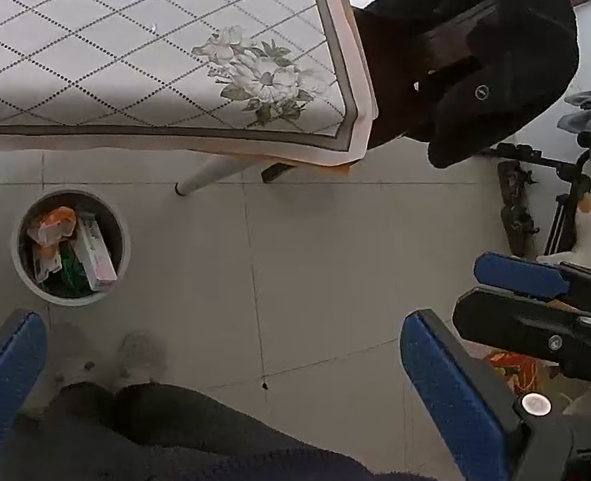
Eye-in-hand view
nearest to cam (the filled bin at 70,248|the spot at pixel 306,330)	The filled bin at 70,248
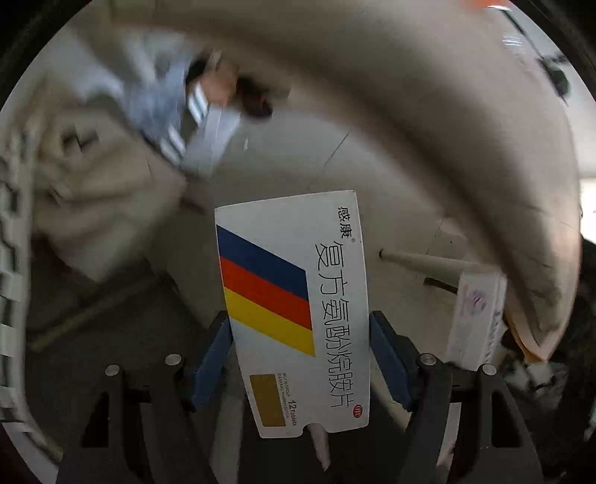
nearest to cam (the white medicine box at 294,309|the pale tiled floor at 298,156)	The white medicine box
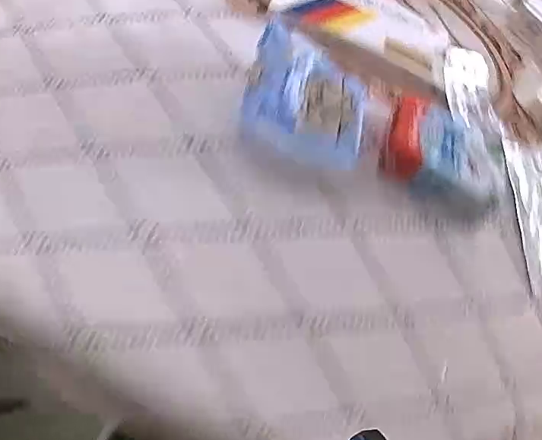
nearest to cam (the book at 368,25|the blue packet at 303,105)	The blue packet
